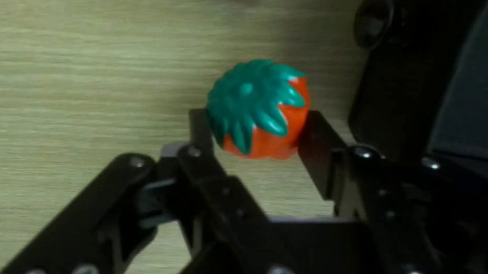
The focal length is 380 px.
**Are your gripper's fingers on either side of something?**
Yes, a small strawberry-like object.

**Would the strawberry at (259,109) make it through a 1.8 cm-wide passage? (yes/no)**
no

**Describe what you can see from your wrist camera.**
A black gripper reaches in from the bottom of the view, with a small toy-like strawberry, orange-red with a green leafy top, between its fingers. Beneath it is a pale surface with a wood-like grain. A dark object, partly out of view, sits along the right side.

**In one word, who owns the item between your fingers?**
Unknown

